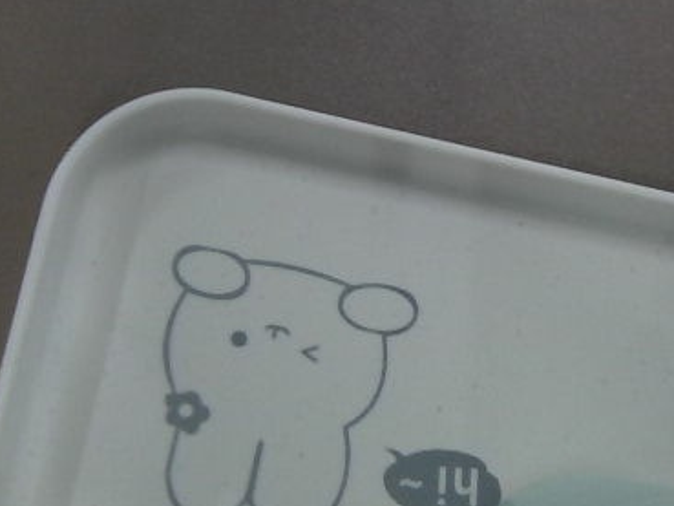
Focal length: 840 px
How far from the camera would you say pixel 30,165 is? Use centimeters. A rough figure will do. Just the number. 21
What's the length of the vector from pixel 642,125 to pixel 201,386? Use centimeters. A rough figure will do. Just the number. 13
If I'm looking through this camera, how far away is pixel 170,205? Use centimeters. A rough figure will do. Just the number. 21
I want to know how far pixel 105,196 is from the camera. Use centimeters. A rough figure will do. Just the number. 20
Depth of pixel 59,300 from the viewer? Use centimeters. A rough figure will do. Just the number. 20
